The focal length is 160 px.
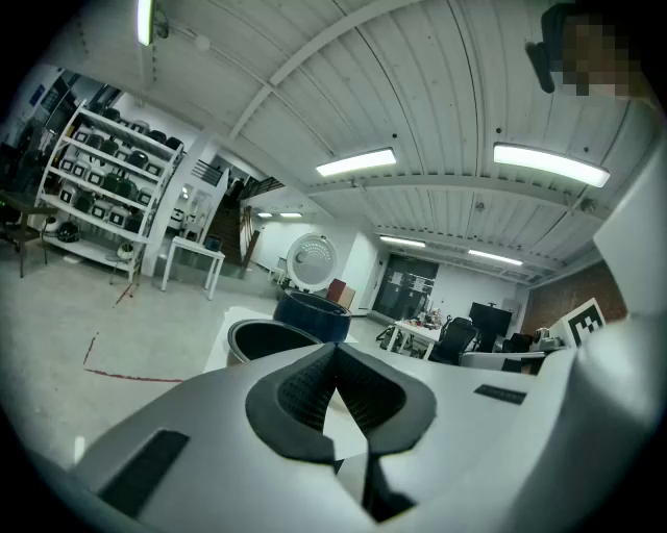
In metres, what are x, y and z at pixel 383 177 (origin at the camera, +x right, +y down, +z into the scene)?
(0.802, -1.502, 2.401)

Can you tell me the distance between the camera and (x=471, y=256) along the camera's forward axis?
3.484 meters

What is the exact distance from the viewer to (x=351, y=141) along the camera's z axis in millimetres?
1875

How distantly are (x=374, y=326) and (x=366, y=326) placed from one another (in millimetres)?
420

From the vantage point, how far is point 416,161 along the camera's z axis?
1816 millimetres

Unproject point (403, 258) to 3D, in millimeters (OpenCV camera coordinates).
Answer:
(2385, -256, 5242)

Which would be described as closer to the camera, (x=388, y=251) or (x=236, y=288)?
(x=236, y=288)

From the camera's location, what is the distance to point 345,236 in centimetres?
419.1

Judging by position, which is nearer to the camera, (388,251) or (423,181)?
(423,181)

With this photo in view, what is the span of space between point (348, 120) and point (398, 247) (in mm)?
4198

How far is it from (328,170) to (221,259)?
2134 mm

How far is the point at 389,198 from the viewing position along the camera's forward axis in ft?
9.730

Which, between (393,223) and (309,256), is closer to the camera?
(309,256)

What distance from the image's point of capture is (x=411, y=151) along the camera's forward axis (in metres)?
1.686

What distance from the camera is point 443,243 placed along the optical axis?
3.384 m

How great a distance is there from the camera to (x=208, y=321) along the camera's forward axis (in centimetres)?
163.3

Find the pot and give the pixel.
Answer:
(269, 339)

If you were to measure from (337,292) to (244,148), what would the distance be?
3.662 m
